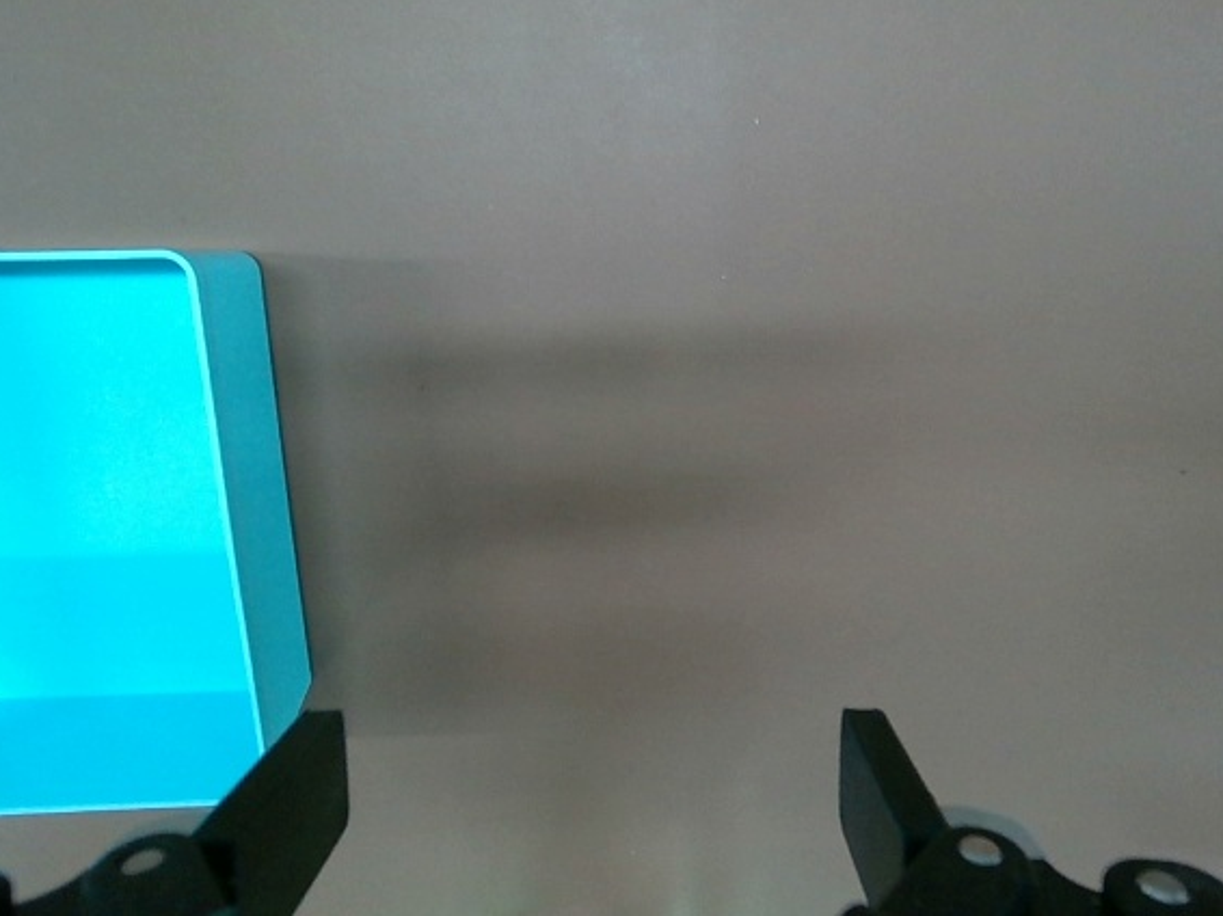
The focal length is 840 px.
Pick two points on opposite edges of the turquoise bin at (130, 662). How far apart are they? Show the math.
Actual size: about 32.7 cm
Edge pixels: (130, 251), (130, 806)
Size in pixels = 806 - 251 = 555 px
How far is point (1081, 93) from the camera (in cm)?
49.1
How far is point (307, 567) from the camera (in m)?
0.554
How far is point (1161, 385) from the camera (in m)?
0.544
